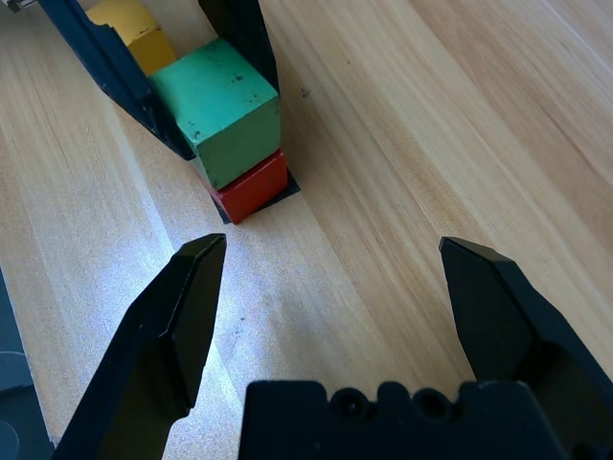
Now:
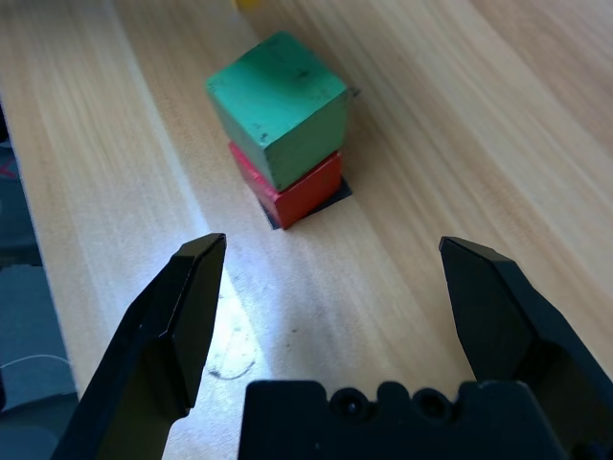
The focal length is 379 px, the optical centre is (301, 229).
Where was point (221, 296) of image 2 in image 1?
hidden
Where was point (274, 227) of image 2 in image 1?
[225, 222]
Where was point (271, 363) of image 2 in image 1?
[221, 349]
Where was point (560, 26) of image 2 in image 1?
[495, 36]
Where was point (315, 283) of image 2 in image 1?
[263, 274]
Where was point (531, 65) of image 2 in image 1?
[467, 72]
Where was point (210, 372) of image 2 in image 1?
hidden
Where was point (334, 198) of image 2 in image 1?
[283, 194]
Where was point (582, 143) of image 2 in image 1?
[510, 145]
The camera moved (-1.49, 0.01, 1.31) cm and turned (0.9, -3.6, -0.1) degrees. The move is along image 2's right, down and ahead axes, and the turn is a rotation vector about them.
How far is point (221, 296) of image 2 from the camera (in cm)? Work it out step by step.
Same point in image 1: hidden, so can't triangulate
Estimated depth ≈ 19.5 cm
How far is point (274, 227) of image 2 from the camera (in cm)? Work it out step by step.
Same point in image 1: (225, 222)
Lens distortion: small
Corrected for the turn = (225, 222) rotated by (-0.9, 3.6, 0.1) degrees = (250, 228)
Shift in x = 250 - 274 = -24 px
Pixels from centre = 250 - 301 = -51 px
Depth = (focal length · move right - pixels from centre · move ahead) / shift = (379 · (-1.49) - (-51) · 1.31) / (-24) = (-564.71 - (-66.81)) / (-24) = -497.9 / (-24) = 20.7 cm
